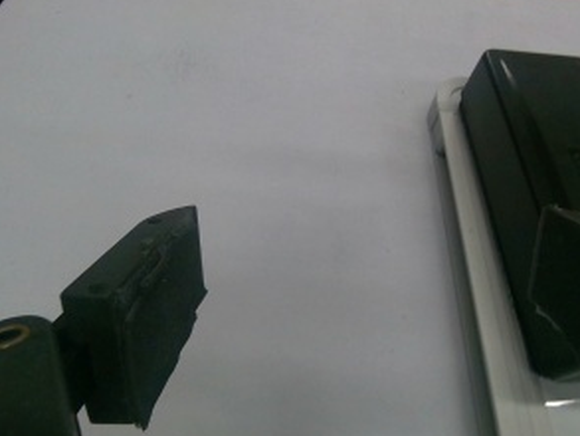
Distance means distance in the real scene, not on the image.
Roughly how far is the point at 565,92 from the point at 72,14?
240 mm

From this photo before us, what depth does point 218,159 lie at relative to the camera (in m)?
0.184

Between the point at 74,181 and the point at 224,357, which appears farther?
the point at 74,181

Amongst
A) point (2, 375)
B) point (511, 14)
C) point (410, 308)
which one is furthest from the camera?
point (511, 14)

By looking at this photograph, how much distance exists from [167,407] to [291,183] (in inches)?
3.70

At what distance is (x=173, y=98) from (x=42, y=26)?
86mm

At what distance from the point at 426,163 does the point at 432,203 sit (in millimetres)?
22

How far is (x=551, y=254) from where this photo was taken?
3.44 inches

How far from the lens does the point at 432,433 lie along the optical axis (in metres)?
0.128

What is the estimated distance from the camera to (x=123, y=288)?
68 millimetres

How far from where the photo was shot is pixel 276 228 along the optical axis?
167mm

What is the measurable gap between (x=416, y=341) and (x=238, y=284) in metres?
0.065

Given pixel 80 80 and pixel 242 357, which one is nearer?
pixel 242 357

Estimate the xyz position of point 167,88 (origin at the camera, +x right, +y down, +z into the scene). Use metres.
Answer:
(-0.057, -0.061, 0.207)

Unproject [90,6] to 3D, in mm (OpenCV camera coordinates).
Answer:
(-106, -113, 239)

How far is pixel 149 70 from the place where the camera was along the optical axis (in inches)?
8.39

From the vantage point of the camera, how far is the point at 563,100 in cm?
15.7

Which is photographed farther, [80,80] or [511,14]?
[511,14]

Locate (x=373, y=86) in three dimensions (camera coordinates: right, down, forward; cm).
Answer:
(4.2, -6.6, 21.5)

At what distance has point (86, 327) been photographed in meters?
0.066

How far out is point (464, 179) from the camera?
170mm

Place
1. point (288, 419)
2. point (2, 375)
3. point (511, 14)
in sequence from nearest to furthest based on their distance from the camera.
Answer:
point (2, 375) < point (288, 419) < point (511, 14)

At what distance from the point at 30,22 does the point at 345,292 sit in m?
0.210
